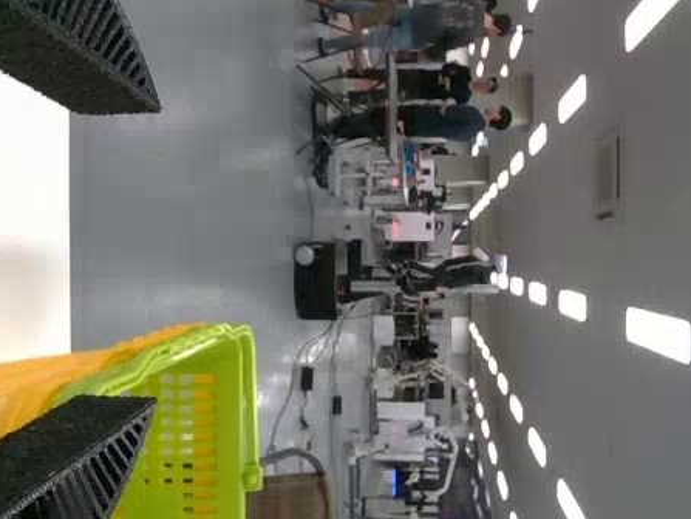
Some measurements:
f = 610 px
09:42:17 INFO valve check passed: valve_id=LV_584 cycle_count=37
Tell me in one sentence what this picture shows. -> It is a sideways view of a big, brightly lit workspace with colourful plastic baskets close to a gripper and people and machinery in the background.
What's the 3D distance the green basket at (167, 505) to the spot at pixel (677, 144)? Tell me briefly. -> The distance is about 436 centimetres.
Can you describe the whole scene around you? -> The view is turned on its side and shows a large indoor room with a smooth grey floor and rows of bright ceiling lights. A green basket and a yellow-orange one are close by, next to the dark ridged gripper fingers. Farther back there are several people, tables, cables and a lot of equipment.
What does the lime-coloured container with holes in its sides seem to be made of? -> Plastic
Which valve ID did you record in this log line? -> LV_584
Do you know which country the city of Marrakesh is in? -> Morocco
